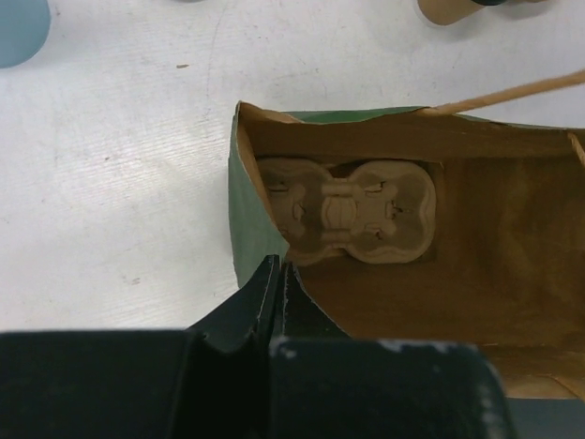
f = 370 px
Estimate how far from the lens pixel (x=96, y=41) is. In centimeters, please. Estimated at 36.8 cm.
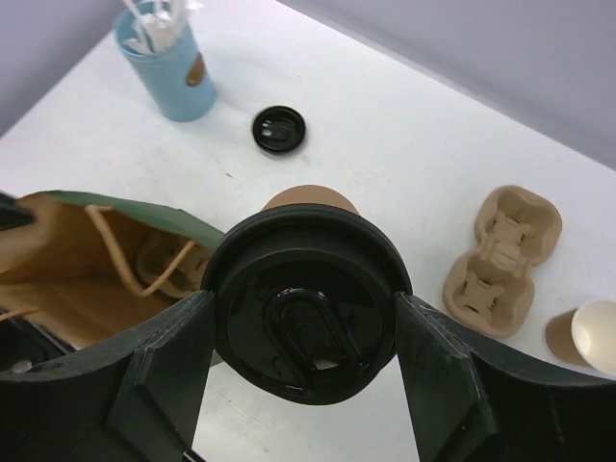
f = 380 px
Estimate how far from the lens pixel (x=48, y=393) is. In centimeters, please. Estimated at 4.8 cm.
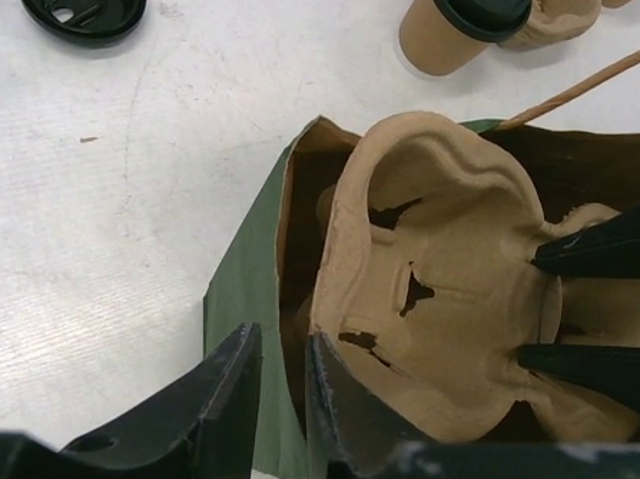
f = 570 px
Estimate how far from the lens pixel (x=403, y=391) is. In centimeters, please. Estimated at 18.1 cm.
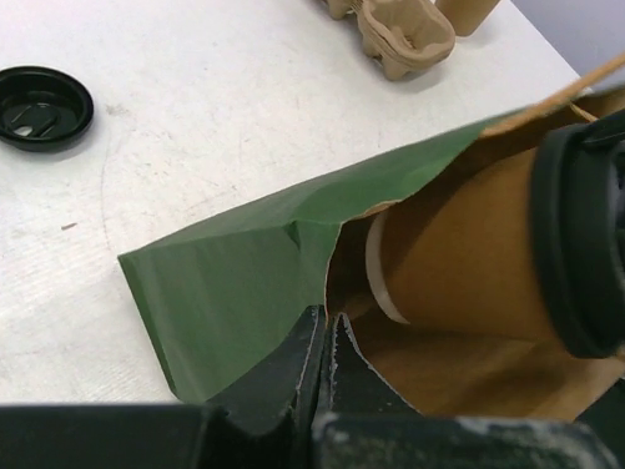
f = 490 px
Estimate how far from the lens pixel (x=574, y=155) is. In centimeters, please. Estimated at 15.8 cm.
